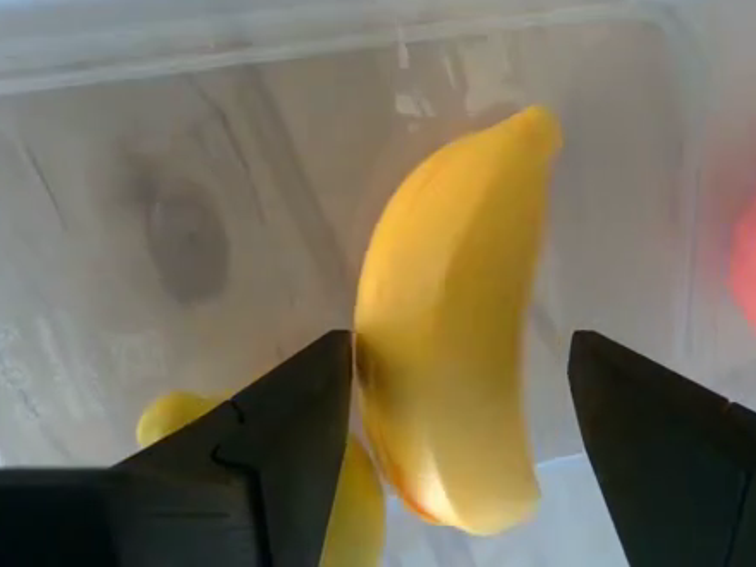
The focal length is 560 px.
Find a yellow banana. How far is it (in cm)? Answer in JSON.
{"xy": [452, 327], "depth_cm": 10.2}
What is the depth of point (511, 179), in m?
0.10
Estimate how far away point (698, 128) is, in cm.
12.8
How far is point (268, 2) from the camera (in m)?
0.10
